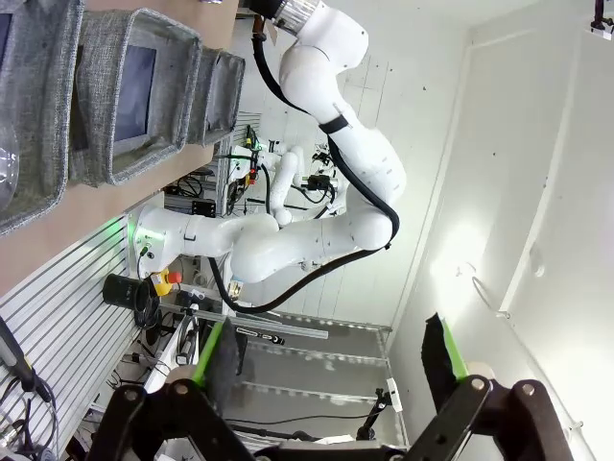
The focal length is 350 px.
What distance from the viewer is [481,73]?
2784mm

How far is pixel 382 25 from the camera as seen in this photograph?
3.033 meters

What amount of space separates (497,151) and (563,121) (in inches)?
33.88

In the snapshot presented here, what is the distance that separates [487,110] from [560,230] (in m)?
1.477

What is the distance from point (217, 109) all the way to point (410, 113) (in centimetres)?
291.5

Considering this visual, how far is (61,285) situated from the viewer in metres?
0.567

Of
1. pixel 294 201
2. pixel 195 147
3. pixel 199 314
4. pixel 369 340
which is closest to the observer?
pixel 195 147

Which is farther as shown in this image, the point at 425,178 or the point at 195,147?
the point at 425,178

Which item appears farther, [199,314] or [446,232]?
[446,232]

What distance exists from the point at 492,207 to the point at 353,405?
228.5 cm

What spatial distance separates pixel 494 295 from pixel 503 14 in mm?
2419

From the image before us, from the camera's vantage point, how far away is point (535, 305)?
1.763 m

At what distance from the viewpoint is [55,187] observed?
0.270m

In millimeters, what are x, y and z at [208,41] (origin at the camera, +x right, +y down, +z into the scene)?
(-262, -495, 769)

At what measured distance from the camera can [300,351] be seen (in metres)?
3.828

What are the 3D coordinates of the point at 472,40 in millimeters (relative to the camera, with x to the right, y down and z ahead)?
(1691, -2035, 2971)

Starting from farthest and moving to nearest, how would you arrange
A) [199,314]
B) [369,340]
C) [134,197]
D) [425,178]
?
[369,340] → [425,178] → [199,314] → [134,197]

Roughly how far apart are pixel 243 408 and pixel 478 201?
2.834 m

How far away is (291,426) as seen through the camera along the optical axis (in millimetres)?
2868

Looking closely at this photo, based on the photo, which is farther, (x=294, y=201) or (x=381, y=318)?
(x=381, y=318)

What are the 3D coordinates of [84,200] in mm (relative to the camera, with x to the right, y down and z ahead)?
(-326, -51, 427)

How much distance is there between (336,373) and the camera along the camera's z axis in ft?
11.768

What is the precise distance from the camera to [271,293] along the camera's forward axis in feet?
13.565
